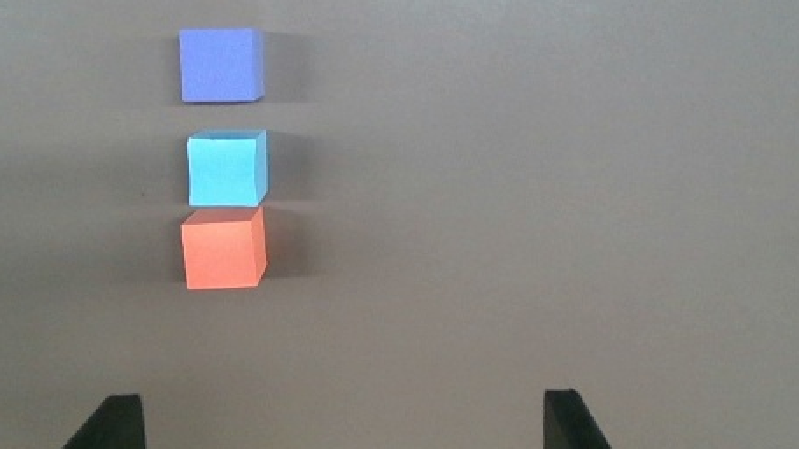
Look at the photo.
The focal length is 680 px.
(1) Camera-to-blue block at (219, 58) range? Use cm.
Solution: 56.6 cm.
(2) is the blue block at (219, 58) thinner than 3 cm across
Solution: No.
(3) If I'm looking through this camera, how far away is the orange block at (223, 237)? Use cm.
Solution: 59.5 cm.
